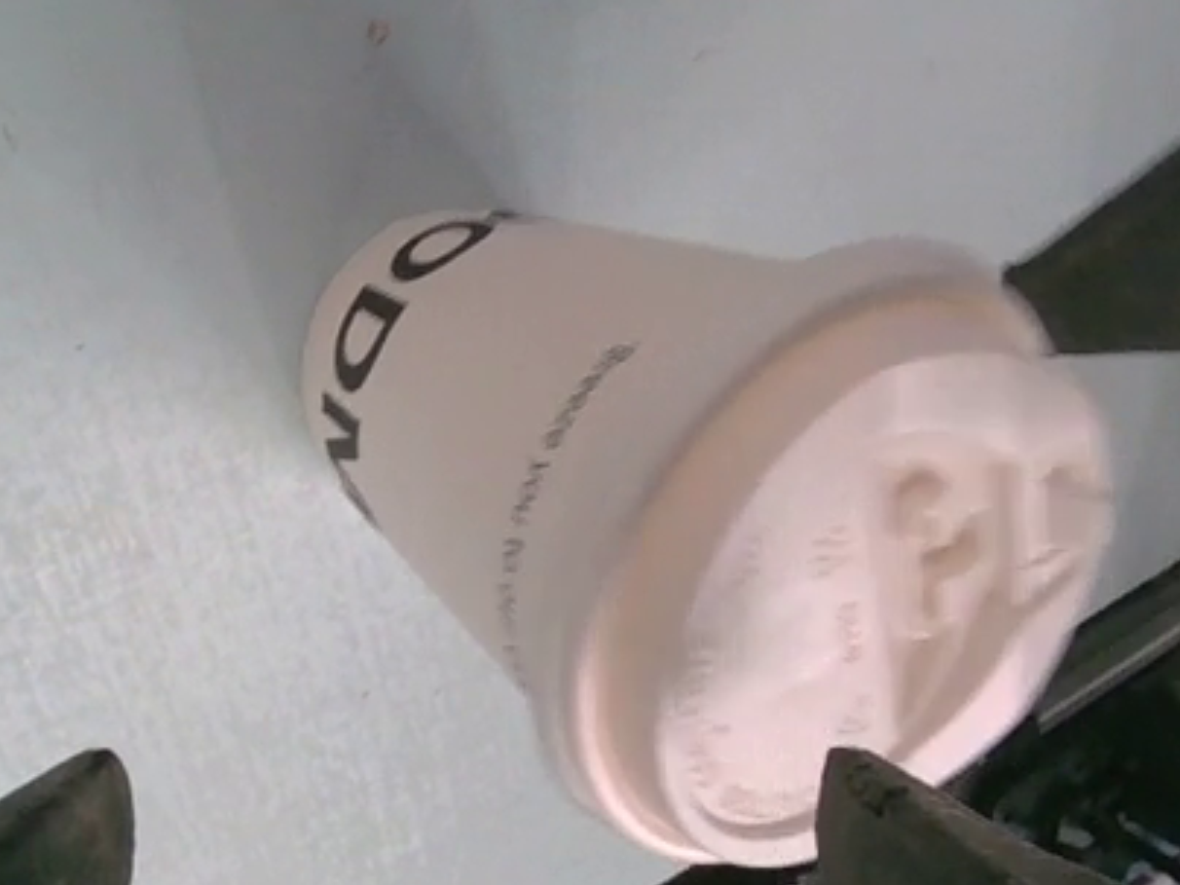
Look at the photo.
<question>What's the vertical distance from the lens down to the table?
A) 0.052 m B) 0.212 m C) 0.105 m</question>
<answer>B</answer>
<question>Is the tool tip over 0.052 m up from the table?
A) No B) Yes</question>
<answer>B</answer>
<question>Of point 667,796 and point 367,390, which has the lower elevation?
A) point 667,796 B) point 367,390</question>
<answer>B</answer>
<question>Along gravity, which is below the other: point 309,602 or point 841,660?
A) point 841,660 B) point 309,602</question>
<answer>B</answer>
